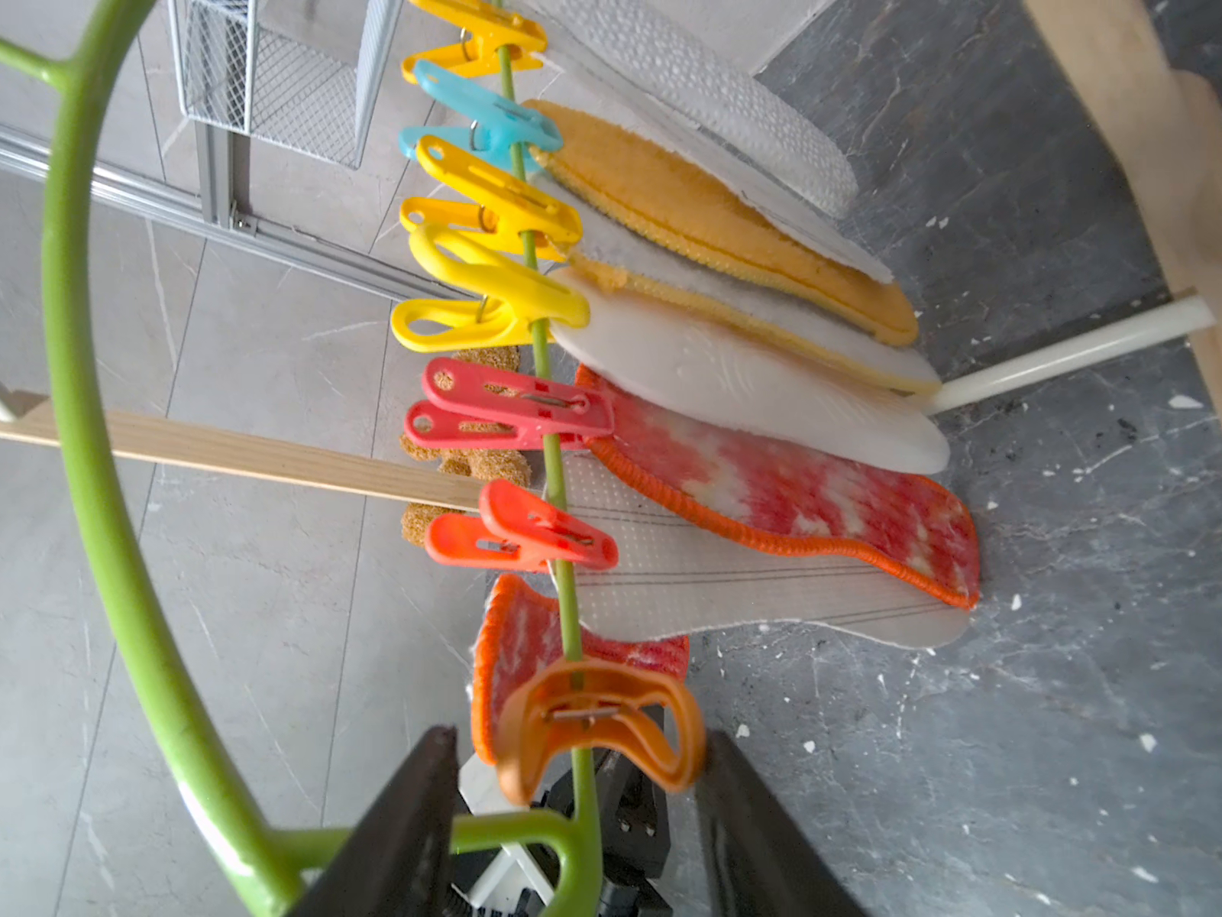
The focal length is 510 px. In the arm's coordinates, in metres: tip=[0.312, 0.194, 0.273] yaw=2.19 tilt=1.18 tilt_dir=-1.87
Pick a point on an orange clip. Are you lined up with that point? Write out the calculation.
Orange clip: pixel (555, 717)
Spot straight below the gripper: (584, 752)
Gap right in the picture: about 0.000 m
Gap up in the picture: about 0.006 m
Picture right, in the arm's axes = (cos(yaw), sin(yaw)) = (cos(2.19), sin(2.19)) = (-0.580, 0.814)
Picture up, in the arm's axes = (-sin(yaw), cos(yaw)) = (-0.814, -0.580)
Move = gap right * picture right + gap up * picture up = 0.000 * (-0.580, 0.814) + 0.006 * (-0.814, -0.580) = (-0.005, -0.003) m
Target = tip + move = (0.312, 0.194) + (-0.005, -0.003) = (0.307, 0.191) m
Length of the move = sqrt((-0.005)^2 + (-0.003)^2) = 0.006 m
Lined up (within 0.02 m)? 0.006 < 0.02, so yes
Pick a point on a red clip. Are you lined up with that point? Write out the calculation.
Red clip: pixel (540, 406)
Spot straight below the gripper: (584, 752)
Gap right in the picture: about -0.020 m
Gap up in the picture: about 0.075 m
Picture right, in the arm's axes = (cos(yaw), sin(yaw)) = (cos(2.19), sin(2.19)) = (-0.580, 0.814)
Picture up, in the arm's axes = (-sin(yaw), cos(yaw)) = (-0.814, -0.580)
Move = gap right * picture right + gap up * picture up = -0.020 * (-0.580, 0.814) + 0.075 * (-0.814, -0.580) = (-0.049, -0.060) m
Target = tip + move = (0.312, 0.194) + (-0.049, -0.060) = (0.263, 0.134) m
Length of the move = sqrt((-0.049)^2 + (-0.060)^2) = 0.077 m
Lined up (within 0.02 m)? 0.077 >= 0.02, so no
